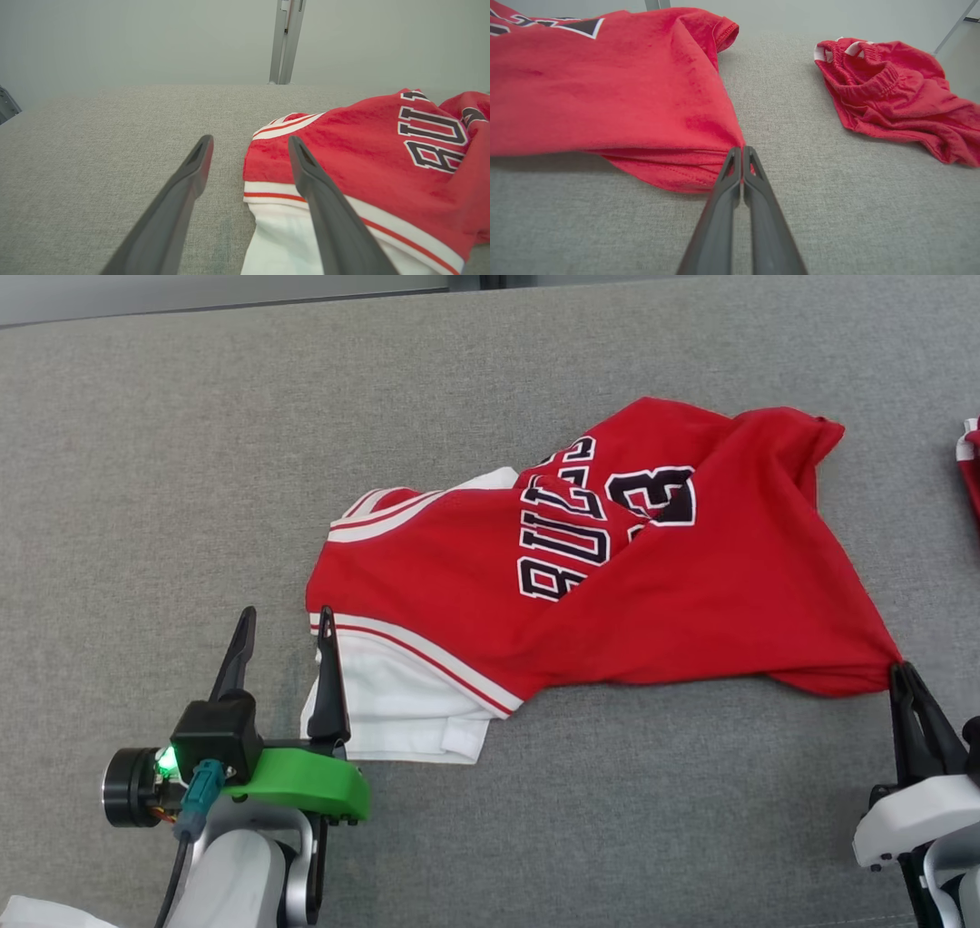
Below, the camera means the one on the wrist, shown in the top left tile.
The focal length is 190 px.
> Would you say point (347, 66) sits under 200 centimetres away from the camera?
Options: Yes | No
Yes
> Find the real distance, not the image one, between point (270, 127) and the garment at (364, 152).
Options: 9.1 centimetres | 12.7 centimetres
9.1 centimetres
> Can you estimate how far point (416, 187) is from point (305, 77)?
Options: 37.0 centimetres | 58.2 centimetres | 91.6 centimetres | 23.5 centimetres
58.2 centimetres
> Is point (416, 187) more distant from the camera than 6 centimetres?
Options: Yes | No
Yes
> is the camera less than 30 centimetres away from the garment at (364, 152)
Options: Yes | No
Yes
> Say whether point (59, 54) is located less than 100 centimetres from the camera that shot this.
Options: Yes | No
Yes
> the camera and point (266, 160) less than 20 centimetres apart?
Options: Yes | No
Yes
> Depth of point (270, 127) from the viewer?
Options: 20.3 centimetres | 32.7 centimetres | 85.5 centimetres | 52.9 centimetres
20.3 centimetres
